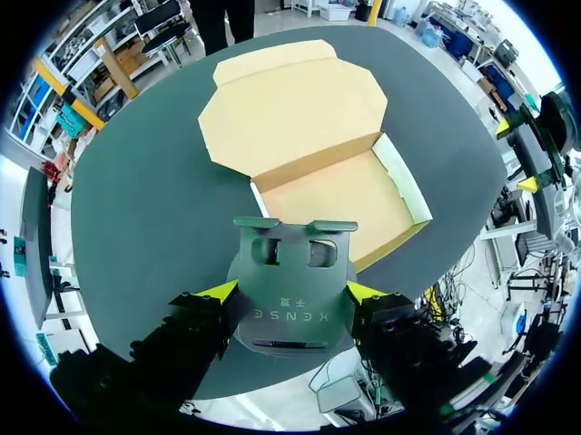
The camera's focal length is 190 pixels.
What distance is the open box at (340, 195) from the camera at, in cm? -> 25.0 cm
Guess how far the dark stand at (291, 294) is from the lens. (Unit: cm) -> 8.8 cm
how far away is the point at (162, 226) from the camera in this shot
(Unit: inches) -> 9.6 in
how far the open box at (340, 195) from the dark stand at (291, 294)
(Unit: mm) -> 186 mm
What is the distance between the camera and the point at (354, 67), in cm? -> 21.6 cm
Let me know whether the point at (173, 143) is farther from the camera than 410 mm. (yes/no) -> no
